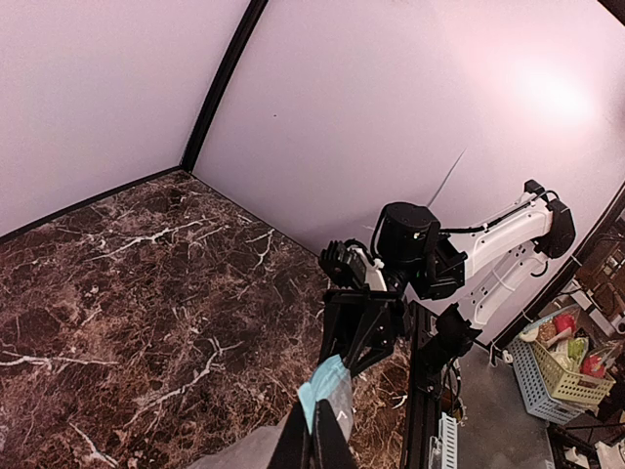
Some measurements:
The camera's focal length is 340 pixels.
Question: For this photo, is the point at <141, 319> or the point at <194, 233> closer to the camera? Reply in plain English.
Answer: Between the point at <141, 319> and the point at <194, 233>, the one more in the foreground is the point at <141, 319>.

Question: In this photo, does the point at <584, 200> lie less than 0.31 m from the point the shot was taken from?
Answer: no

Question: Identify whichever of the point at <538, 105> and the point at <250, 104> lies farther from the camera. Reply in plain English.
Answer: Of the point at <538, 105> and the point at <250, 104>, the one farther from the camera is the point at <250, 104>.

Question: Give an estimate of the distance between the point at <194, 233> and the point at <584, 200>. Reply in plain English.
Answer: Taking depth into account, the point at <194, 233> and the point at <584, 200> are 0.91 m apart.

Question: What is the depth value of the point at <179, 429>? Reply in plain English.
Answer: From where the picture was taken, the point at <179, 429> is about 0.33 m away.

